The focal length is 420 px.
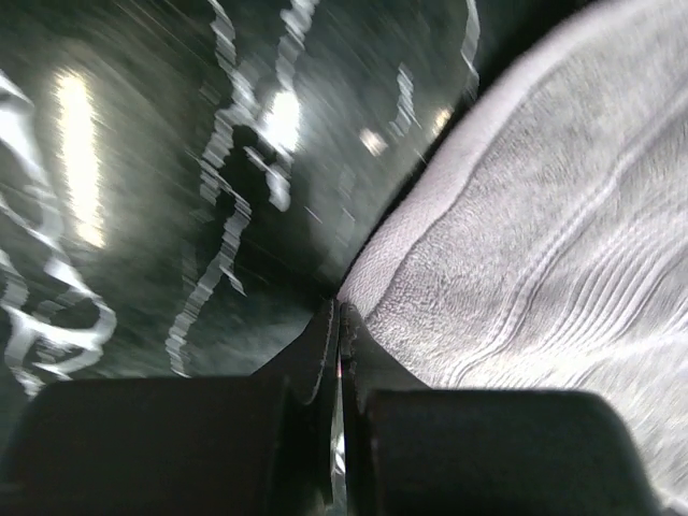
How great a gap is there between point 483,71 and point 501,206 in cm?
5.1

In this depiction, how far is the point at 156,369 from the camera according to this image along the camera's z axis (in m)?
0.142

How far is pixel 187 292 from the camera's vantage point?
13.5 cm

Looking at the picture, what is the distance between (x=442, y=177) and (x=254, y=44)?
7.4 centimetres

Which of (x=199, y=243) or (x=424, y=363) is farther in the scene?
(x=424, y=363)

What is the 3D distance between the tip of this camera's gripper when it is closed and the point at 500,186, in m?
0.077

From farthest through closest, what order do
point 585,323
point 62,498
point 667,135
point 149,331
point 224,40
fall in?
point 585,323 → point 667,135 → point 149,331 → point 224,40 → point 62,498

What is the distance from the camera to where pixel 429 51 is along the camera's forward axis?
0.127 meters

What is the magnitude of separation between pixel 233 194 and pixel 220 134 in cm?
1.8

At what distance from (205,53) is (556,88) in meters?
0.117

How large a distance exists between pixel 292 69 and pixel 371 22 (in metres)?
0.026

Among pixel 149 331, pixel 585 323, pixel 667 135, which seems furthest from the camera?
pixel 585 323

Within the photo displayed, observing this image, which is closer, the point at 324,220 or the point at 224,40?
the point at 224,40

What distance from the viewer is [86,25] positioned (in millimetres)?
101

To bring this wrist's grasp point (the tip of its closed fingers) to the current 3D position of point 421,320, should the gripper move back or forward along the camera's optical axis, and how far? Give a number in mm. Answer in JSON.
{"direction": "forward", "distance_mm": 21}

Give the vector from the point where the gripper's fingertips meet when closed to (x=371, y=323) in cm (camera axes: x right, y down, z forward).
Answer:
(1.2, 0.4, 1.3)

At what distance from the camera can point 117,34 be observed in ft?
0.338

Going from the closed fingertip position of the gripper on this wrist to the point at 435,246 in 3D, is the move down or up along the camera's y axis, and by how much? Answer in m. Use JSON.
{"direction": "up", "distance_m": 0.025}

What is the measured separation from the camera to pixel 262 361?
154mm

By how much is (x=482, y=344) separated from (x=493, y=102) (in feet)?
0.325

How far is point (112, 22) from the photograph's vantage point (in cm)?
10.2

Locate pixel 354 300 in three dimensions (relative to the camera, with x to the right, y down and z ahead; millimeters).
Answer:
(3, 14, 155)

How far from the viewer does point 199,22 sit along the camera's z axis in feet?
0.351

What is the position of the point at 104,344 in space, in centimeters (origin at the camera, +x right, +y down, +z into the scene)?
(-7.7, 2.7, 13.4)

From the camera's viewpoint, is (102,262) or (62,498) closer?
(62,498)

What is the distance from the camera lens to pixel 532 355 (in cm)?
19.4

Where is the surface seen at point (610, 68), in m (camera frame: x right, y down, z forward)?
(0.094, -0.069, 0.148)
